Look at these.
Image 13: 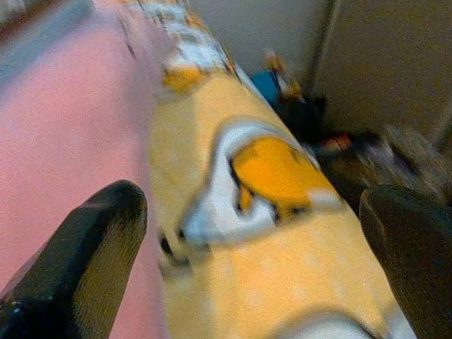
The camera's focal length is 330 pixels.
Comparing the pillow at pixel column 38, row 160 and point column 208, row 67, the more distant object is point column 208, row 67.
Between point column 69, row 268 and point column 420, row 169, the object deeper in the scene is point column 420, row 169.
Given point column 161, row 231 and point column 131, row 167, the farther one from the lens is point column 161, row 231.
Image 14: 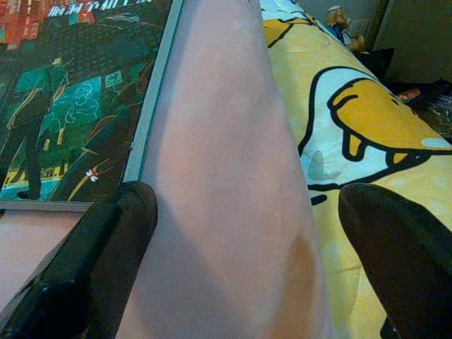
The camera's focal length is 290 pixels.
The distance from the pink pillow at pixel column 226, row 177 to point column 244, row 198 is 1.2 centimetres.
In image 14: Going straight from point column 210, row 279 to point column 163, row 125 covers 6.6 centimetres.
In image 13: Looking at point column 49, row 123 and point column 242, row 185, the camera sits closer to point column 49, row 123.
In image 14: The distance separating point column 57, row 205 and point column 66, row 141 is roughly 2.8 centimetres.
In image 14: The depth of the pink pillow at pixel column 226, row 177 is 12.2 centimetres.
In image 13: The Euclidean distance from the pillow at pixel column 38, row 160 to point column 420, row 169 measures 94.8 centimetres.
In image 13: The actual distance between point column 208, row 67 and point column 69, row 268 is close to 50.2 centimetres.
